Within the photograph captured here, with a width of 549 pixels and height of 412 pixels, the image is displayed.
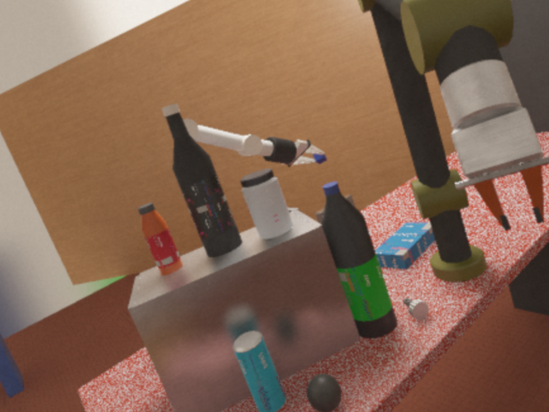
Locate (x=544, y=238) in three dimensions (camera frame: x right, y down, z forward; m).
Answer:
(0.634, 0.077, 0.970)

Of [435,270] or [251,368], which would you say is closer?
[251,368]

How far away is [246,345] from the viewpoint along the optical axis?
0.712 metres

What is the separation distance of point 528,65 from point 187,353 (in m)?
1.673

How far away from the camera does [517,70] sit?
165.6 cm

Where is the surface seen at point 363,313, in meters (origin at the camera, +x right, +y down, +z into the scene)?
(0.173, 0.208, 0.820)

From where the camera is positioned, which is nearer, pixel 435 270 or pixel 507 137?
pixel 507 137

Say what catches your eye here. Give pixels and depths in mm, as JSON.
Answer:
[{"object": "bottle", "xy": [160, 240], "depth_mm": 807}, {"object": "box", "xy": [405, 246], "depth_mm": 1061}]

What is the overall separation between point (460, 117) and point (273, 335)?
533mm

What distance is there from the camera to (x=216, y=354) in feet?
2.537

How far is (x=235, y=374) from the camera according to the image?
78.9cm

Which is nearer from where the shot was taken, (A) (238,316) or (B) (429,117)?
(A) (238,316)

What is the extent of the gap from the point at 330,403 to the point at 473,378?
4.894ft

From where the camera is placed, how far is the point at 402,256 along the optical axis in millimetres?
1025

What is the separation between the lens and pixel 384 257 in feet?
3.503

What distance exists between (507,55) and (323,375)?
1.586 metres

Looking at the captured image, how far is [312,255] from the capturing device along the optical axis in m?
0.787

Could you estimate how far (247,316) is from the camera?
77.6 centimetres
